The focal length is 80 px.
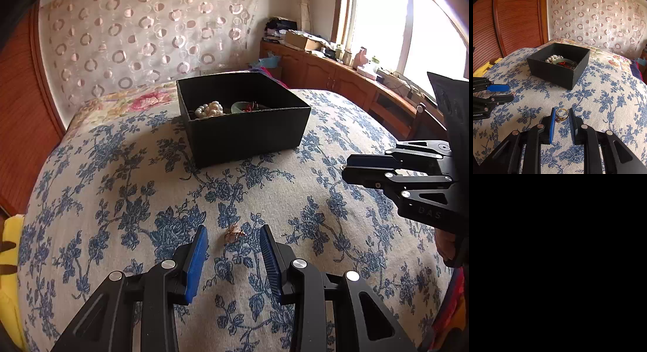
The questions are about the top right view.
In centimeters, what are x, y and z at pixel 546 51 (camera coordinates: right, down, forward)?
(-4.4, -11.1, 23.8)

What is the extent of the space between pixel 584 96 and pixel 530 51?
332mm

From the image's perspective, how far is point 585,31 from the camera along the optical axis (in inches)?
61.12

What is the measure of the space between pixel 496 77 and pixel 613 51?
215.4 cm

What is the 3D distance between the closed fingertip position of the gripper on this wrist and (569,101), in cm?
4.2

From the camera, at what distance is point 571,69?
14.3 cm

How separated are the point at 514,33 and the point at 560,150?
111.9 cm

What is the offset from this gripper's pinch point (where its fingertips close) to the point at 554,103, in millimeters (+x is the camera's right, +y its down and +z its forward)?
(-17, -9, 36)

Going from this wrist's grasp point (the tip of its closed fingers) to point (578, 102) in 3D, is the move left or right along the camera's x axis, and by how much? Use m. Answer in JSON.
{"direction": "right", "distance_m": 0.032}

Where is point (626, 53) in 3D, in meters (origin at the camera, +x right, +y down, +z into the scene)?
(1.547, -0.819, 1.354)

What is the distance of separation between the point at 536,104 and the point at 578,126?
11.1 centimetres

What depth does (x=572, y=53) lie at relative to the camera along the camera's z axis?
0.24 metres

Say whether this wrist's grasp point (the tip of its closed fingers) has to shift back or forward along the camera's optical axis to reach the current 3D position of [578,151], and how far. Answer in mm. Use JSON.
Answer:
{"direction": "back", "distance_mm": 30}

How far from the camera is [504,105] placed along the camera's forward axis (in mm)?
159

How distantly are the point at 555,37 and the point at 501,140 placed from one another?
7.891 feet

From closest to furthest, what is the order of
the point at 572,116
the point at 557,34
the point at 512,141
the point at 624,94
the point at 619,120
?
the point at 512,141 → the point at 572,116 → the point at 619,120 → the point at 624,94 → the point at 557,34

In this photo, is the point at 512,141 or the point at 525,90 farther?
the point at 525,90

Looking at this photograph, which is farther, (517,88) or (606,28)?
(606,28)

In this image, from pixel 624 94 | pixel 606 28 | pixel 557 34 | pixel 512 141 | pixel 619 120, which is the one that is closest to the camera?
pixel 512 141

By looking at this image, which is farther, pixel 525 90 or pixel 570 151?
pixel 525 90

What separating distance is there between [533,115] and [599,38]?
80.54 inches

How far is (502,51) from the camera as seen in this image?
69.5 centimetres

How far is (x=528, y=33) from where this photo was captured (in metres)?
0.92

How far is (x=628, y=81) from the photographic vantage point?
203 millimetres

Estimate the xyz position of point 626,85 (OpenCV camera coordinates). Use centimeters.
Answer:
(19.9, -0.7, 18.9)

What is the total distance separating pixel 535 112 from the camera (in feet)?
0.49

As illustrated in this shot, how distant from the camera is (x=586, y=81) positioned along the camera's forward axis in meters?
0.20
